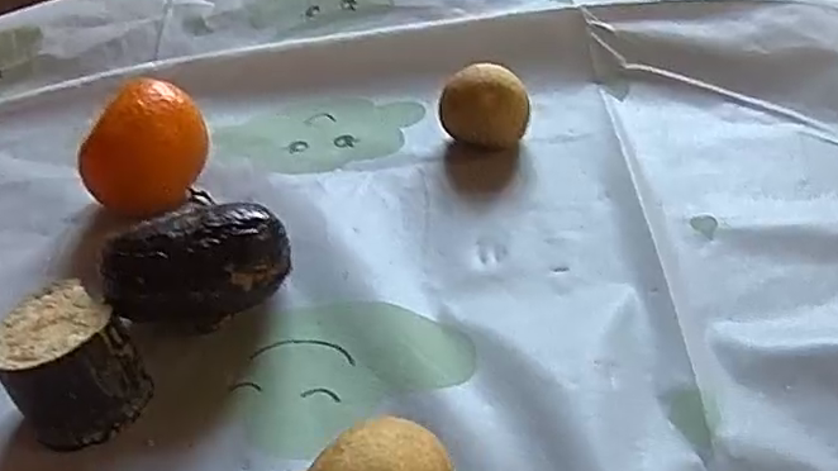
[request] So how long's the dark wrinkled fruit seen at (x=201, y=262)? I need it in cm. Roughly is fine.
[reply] 4 cm
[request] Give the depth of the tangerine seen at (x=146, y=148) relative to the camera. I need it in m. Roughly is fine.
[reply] 0.21 m
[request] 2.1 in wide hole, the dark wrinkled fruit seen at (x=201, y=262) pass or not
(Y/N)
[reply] Y
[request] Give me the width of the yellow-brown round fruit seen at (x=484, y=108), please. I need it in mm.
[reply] 26 mm
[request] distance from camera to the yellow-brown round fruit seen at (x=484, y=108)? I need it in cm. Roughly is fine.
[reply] 21 cm
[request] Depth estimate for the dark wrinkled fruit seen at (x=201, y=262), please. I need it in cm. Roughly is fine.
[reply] 16 cm
